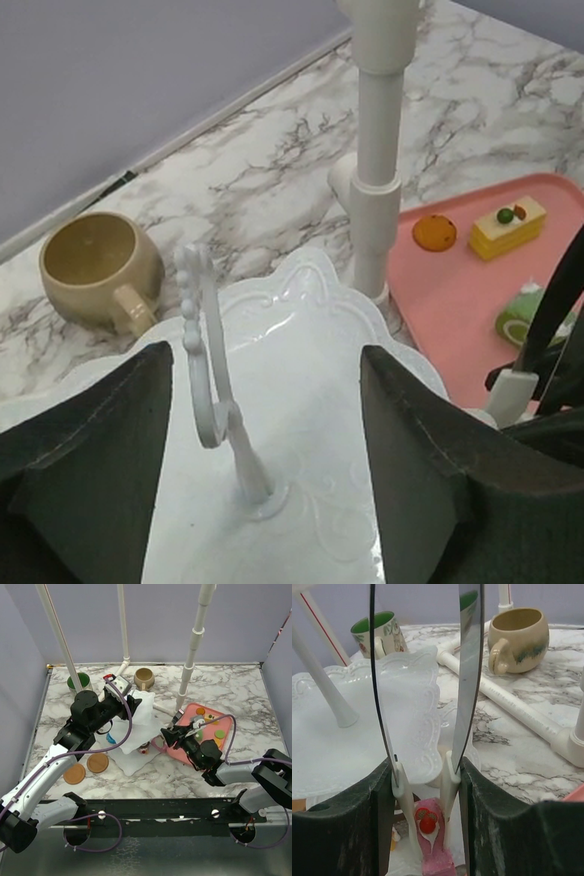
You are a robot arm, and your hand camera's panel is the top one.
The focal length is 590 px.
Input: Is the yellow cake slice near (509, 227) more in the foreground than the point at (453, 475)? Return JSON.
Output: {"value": false}
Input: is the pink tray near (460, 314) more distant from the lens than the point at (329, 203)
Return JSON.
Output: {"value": false}
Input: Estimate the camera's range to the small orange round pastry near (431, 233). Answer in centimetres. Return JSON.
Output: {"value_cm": 56.9}
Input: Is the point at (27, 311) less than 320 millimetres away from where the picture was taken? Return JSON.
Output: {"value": false}
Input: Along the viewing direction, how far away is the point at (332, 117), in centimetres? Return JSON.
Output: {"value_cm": 69.5}
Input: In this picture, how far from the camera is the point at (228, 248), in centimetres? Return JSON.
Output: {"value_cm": 59.4}
